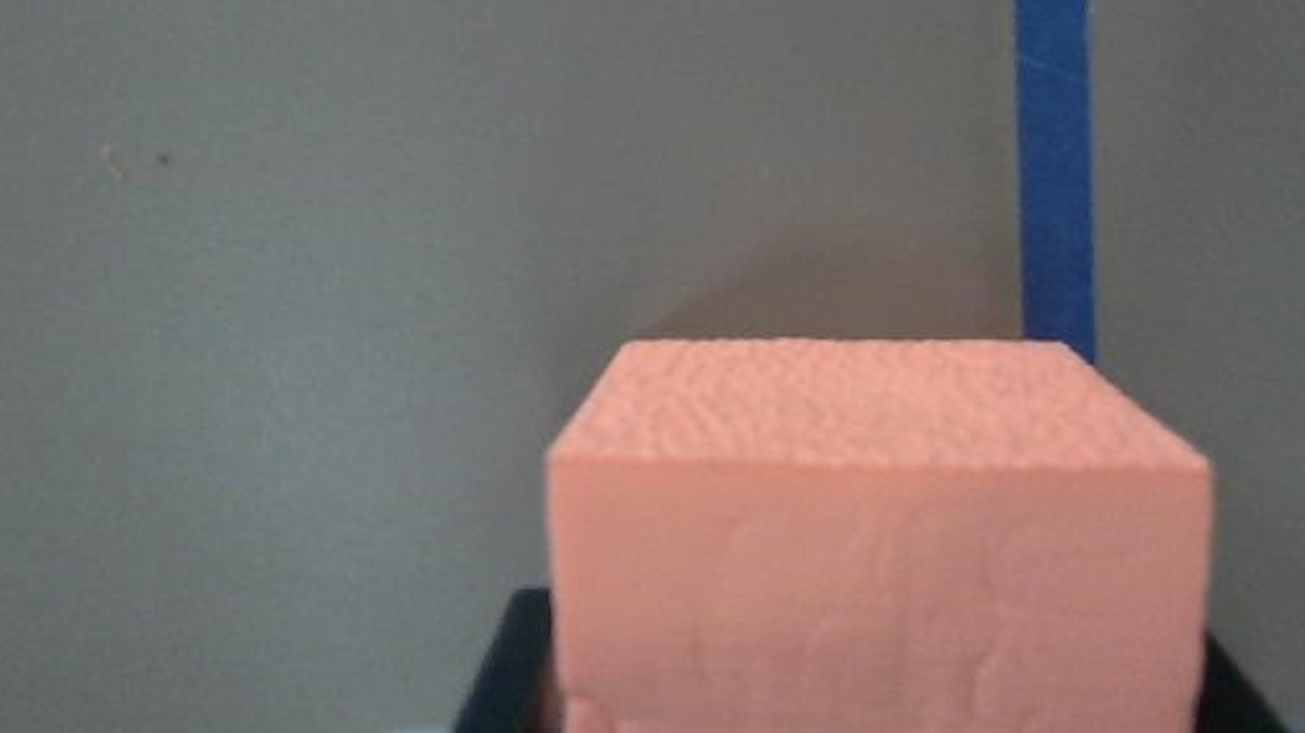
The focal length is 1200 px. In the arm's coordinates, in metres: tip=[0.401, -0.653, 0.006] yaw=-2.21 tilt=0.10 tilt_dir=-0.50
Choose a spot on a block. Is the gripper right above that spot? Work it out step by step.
Block: pixel (879, 574)
Going straight down, the gripper lands at: (835, 617)
Error right in the picture: about 0.001 m
Error up in the picture: about 0.026 m
Picture right, in the arm's axes = (cos(yaw), sin(yaw)) = (cos(-2.21), sin(-2.21)) = (-0.597, -0.803)
Picture up, in the arm's axes = (-sin(yaw), cos(yaw)) = (0.803, -0.597)
Move = error right * picture right + error up * picture up = 0.001 * (-0.597, -0.803) + 0.026 * (0.803, -0.597) = (0.020, -0.016) m
New position = tip + move = (0.401, -0.653) + (0.020, -0.016) = (0.421, -0.669) m
Distance to move = sqrt(0.020^2 + (-0.016)^2) = 0.026 m
Lined up (within 0.02 m)? 0.026 >= 0.02, so no
